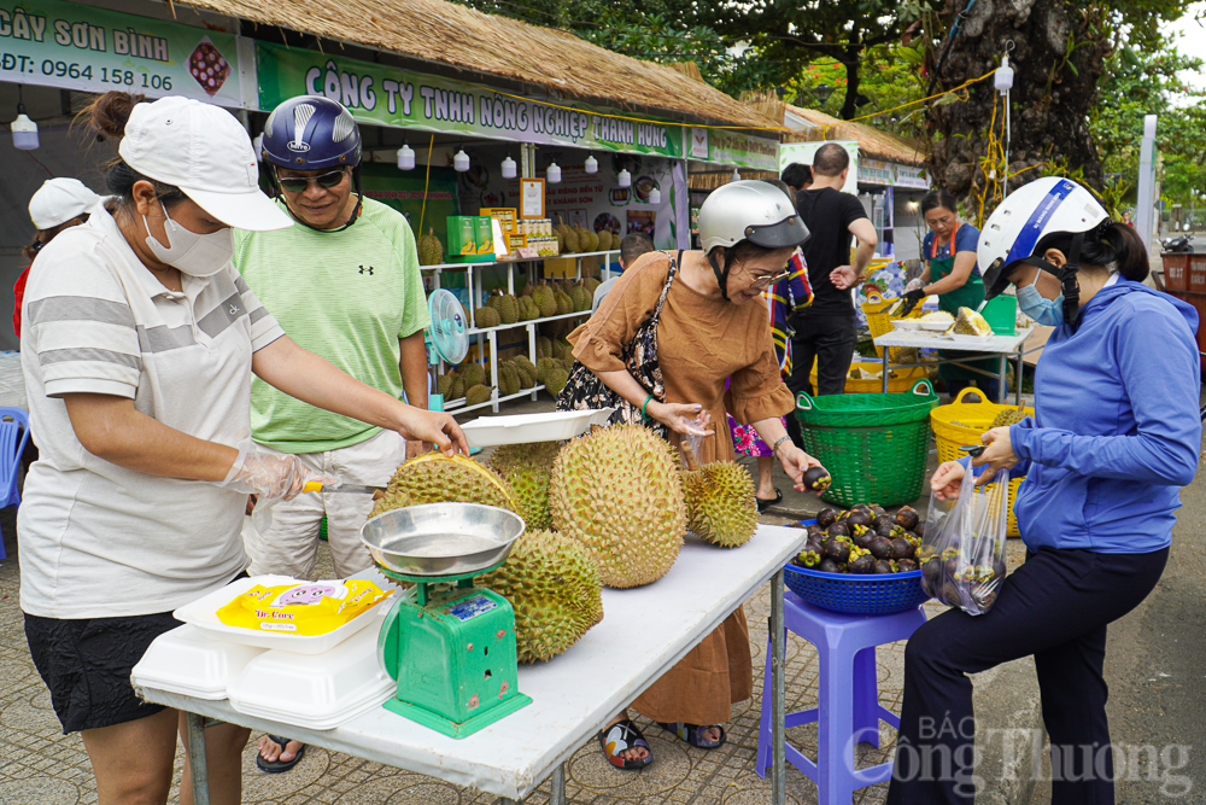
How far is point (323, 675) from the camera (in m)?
1.436
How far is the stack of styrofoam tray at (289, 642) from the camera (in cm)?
150.6
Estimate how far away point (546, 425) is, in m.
1.918
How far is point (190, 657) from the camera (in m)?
1.537
